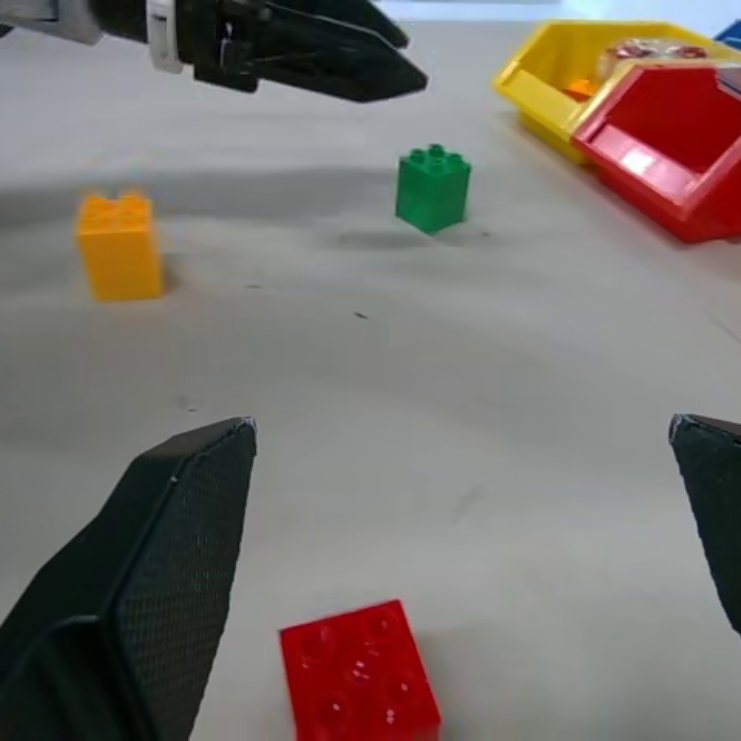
Assuming the lens faces south, is the orange-yellow cube at (116,238) east or west of the red cube at (357,678)? Format: JSON
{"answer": "east"}
Would moving the green cube at (433,184) rightward in the camera view bring it horizontally closer to the orange-yellow cube at (116,238)? Format: JSON
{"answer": "no"}
Assuming identical actual sizes, which would cover fewer pixels: the red cube at (357,678) or the orange-yellow cube at (116,238)? Format: JSON
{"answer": "the orange-yellow cube"}
